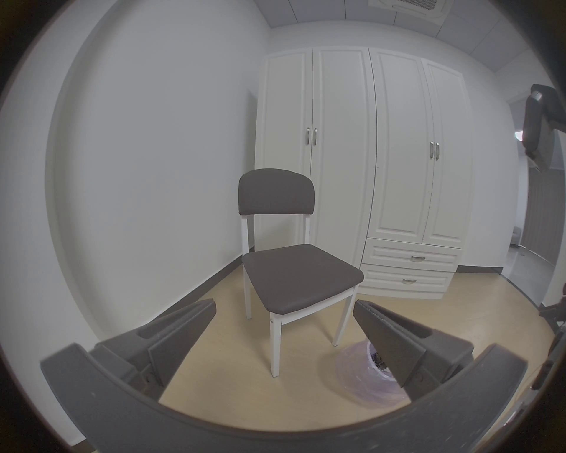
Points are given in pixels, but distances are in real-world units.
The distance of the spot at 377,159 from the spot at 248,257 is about 90.3cm.
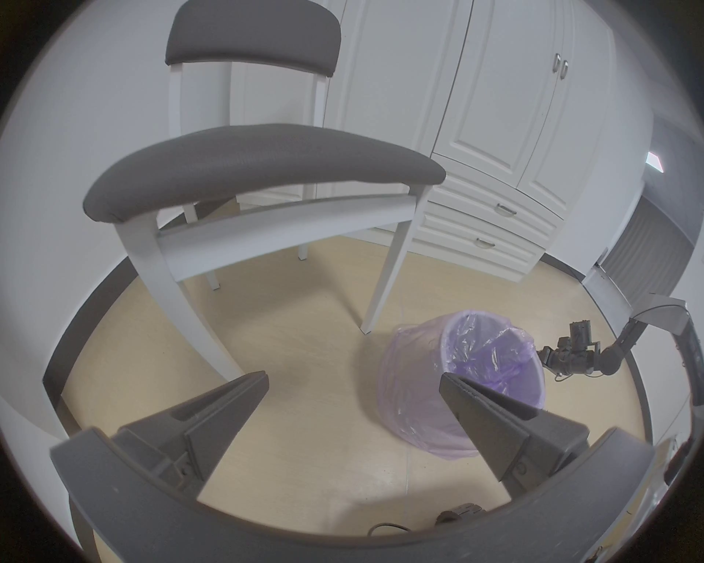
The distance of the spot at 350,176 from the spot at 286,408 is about 43.8cm.
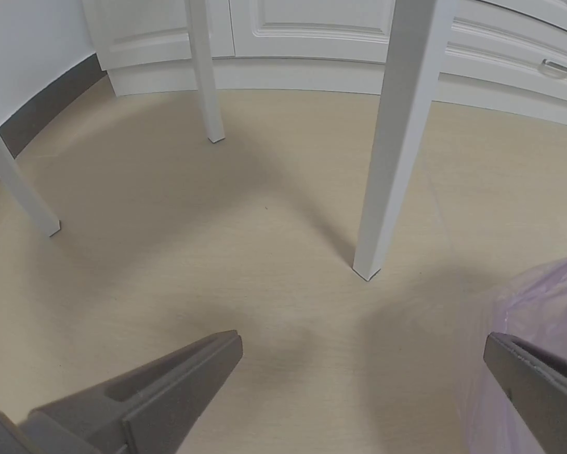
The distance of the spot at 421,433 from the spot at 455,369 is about 7.3cm.
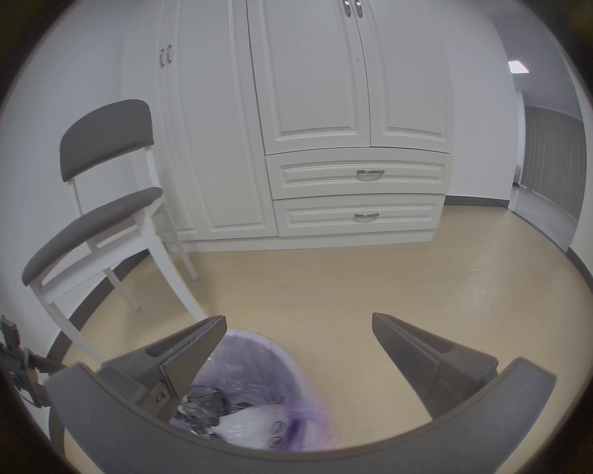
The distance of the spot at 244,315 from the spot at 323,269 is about 35.1cm.
